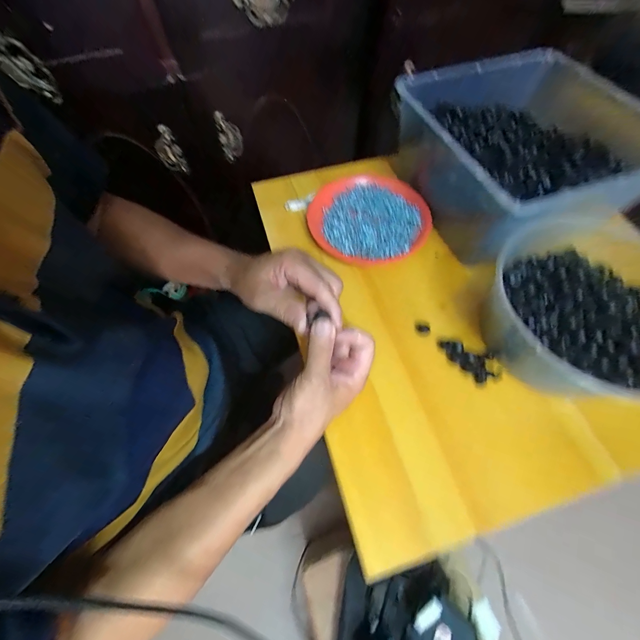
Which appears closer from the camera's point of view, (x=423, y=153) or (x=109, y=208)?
(x=109, y=208)

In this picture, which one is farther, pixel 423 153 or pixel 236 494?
pixel 423 153

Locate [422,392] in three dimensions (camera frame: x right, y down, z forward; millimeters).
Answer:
(133, 93, 384)

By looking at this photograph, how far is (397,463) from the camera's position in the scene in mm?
352

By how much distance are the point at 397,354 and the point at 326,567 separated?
0.404 meters

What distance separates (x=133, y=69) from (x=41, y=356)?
0.483 meters

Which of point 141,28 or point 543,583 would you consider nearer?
point 141,28

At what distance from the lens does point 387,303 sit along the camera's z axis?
435mm

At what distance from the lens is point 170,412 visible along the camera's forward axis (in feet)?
0.955

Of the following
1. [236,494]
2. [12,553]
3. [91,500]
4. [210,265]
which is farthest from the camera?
[210,265]

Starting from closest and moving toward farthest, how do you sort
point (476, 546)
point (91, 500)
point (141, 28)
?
point (91, 500), point (141, 28), point (476, 546)

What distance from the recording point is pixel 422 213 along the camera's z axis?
18.80 inches

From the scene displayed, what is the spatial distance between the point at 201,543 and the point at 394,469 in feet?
0.698

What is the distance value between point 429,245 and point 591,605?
0.939 meters

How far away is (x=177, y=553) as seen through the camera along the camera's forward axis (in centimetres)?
23.8

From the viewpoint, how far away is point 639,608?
2.212 ft

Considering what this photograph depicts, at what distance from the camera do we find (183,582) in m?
0.237

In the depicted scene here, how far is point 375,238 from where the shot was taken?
468mm

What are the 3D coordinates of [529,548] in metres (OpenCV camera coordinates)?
(0.530, 0.578, 0.750)

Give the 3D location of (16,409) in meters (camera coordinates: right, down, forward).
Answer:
(-0.172, 0.051, 0.169)

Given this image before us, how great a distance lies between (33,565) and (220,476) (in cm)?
12.5

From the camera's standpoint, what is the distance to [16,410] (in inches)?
6.61

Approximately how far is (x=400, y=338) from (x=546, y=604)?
83.9 cm
